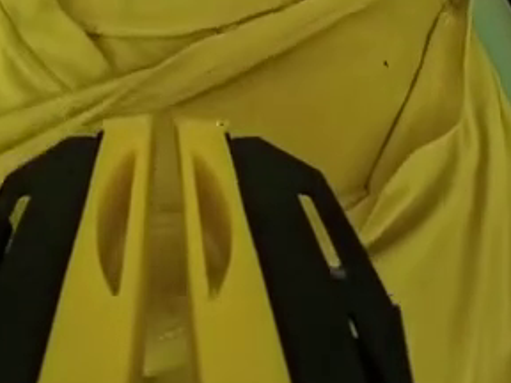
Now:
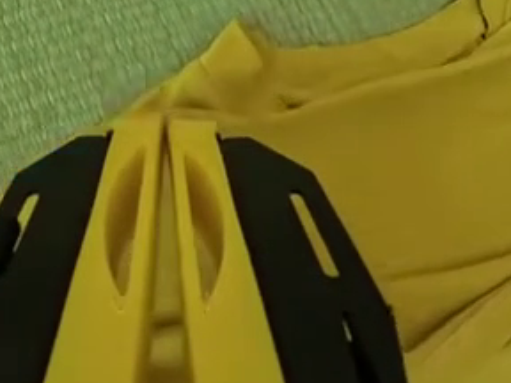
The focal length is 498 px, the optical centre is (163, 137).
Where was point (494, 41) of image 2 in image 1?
[316, 2]
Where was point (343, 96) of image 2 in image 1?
[141, 30]
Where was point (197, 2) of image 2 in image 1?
out of view
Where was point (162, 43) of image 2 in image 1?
out of view
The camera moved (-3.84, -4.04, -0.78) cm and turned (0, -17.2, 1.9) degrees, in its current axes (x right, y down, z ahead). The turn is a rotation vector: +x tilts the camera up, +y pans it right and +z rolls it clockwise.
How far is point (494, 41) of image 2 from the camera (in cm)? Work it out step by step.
Match in image 1: (316, 2)
Lens distortion: too large to triangulate
Depth ≈ 35.5 cm
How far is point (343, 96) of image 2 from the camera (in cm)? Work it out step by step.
Match in image 1: (141, 30)
Lens distortion: too large to triangulate
Depth ≈ 29.8 cm
